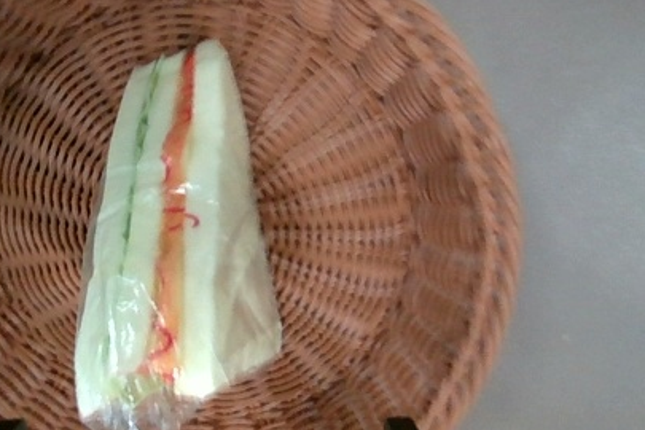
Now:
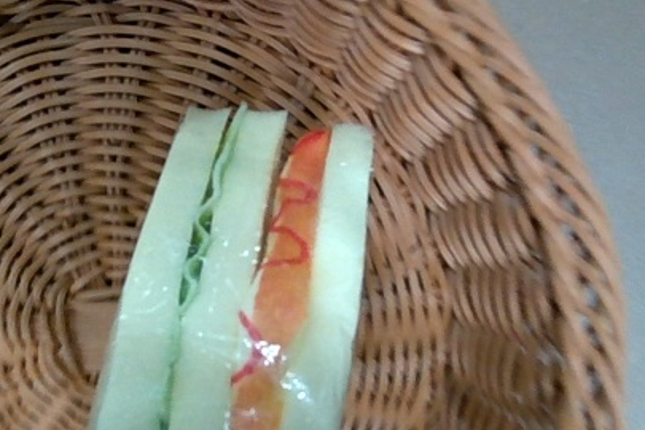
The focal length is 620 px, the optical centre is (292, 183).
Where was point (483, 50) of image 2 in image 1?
out of view
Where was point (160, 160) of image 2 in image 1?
hidden
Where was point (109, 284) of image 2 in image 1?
hidden
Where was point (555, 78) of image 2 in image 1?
out of view
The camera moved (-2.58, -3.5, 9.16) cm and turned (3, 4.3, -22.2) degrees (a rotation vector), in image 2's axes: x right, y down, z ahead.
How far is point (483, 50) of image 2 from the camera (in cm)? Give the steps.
Match in image 1: out of view, so can't triangulate
Depth by eye: about 15.7 cm
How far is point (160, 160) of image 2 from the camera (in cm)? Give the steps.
Match in image 1: hidden, so can't triangulate
Depth by eye: about 21.5 cm
